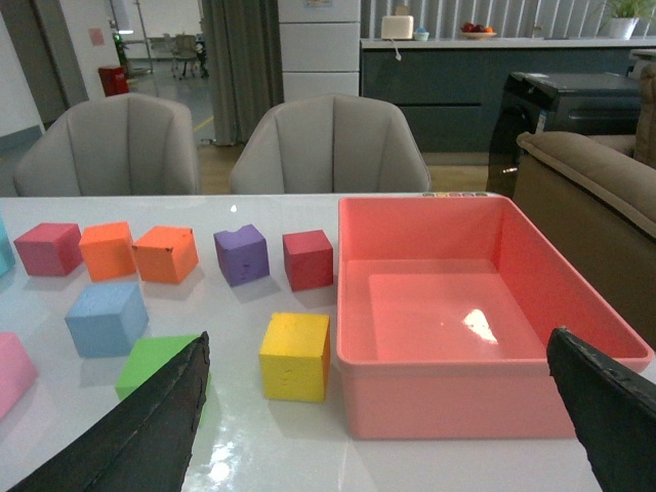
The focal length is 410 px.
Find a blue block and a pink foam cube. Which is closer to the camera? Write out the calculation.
Blue block: pixel (108, 317), depth ≈ 43.6 cm
Pink foam cube: pixel (48, 250), depth ≈ 59.0 cm
Depths: 43.6 < 59.0
Answer: blue block
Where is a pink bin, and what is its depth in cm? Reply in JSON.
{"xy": [454, 289], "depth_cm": 56.4}
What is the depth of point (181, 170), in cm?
99.7
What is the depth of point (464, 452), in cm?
35.8
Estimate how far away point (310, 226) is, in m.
0.75
